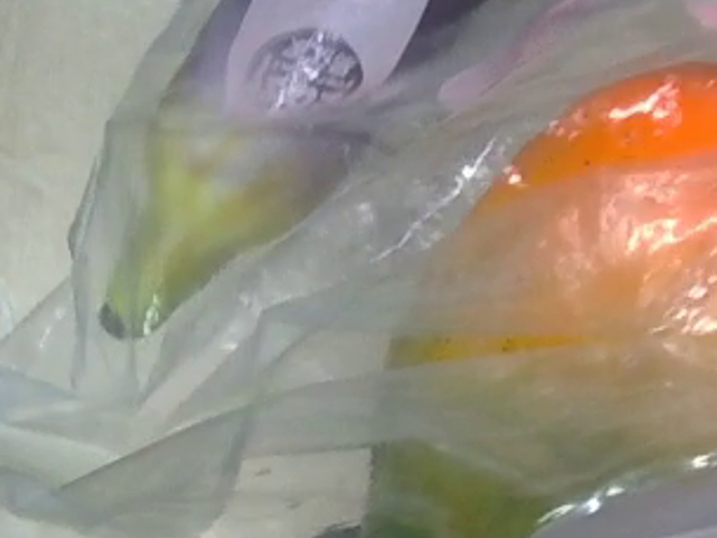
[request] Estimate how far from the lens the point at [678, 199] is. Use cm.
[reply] About 11 centimetres from the camera.
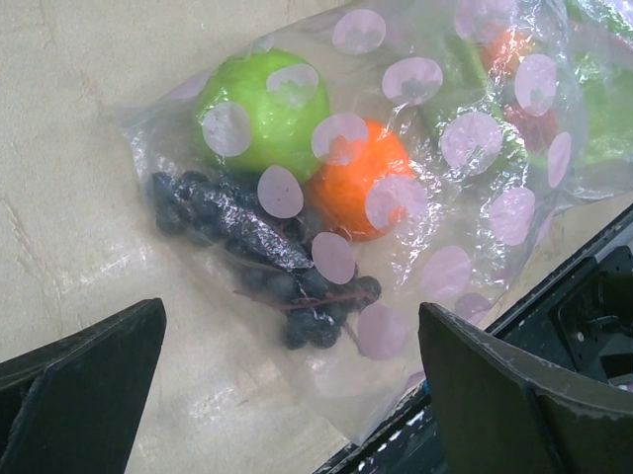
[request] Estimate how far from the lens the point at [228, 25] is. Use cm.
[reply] About 29 centimetres from the camera.
